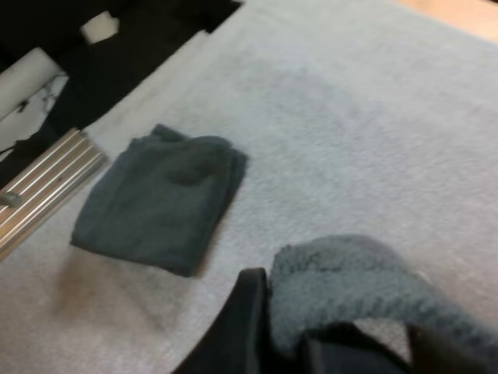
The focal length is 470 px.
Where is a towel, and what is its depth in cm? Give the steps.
Position in the image: (154, 210)
Edge pixels: (128, 260), (190, 139)
Span in pixels = √((190 − 128)² + (260 − 139)²) = 136 px
Actual span ≈ 14.0 cm
Depth = focal length × actual span ÷ span in pixels = 470 × 14.0 ÷ 136 = 48.4 cm
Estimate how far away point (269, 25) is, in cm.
65.5
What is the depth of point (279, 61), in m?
0.617
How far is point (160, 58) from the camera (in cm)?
67.0
